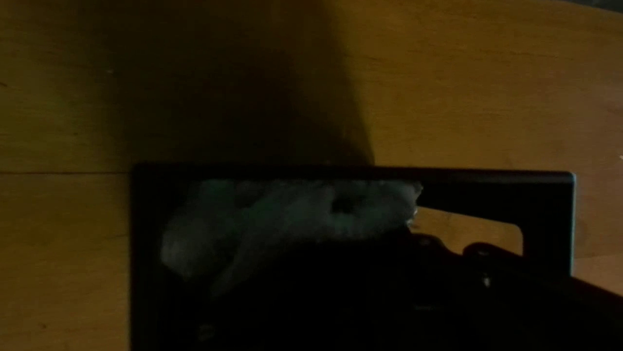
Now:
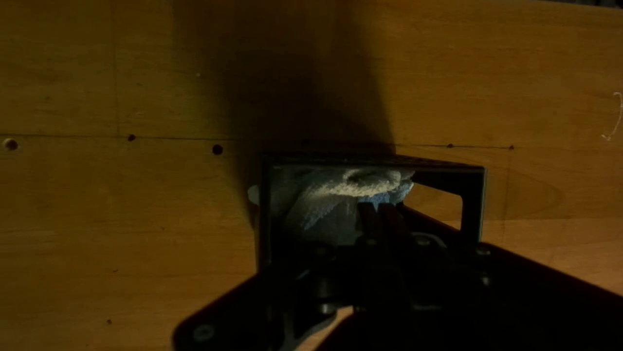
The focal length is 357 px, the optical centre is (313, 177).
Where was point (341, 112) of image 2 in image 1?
[327, 131]
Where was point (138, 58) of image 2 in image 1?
out of view
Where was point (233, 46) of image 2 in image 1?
[166, 30]
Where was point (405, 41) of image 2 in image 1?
[406, 37]
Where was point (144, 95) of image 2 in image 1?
[8, 103]
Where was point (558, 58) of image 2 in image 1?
[573, 67]
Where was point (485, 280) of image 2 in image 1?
on the gripper
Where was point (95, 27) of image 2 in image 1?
out of view
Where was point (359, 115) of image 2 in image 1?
[351, 134]
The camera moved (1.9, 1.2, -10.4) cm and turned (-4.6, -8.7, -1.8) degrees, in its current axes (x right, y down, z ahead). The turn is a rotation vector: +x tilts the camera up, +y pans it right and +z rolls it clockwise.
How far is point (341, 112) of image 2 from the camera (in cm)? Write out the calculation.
Match in image 1: (327, 131)
Lens distortion: small
Corrected for the turn = (327, 131) rotated by (4.6, 8.7, 1.8) degrees = (385, 102)
Parallax in x = 385 − 341 = 44 px
Pixels from centre = 385 − 313 = 72 px
Depth = (focal length × move right − pixels from centre × move ahead) / parallax = (357 × 1.9 − 72 × (-10.4)) / 44 = (678.3 − (-748.8)) / 44 = 1427.1 / 44 = 32.4 cm
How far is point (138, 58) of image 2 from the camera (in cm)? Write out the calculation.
Match in image 1: out of view, so can't triangulate
Estimated depth ≈ 29.4 cm
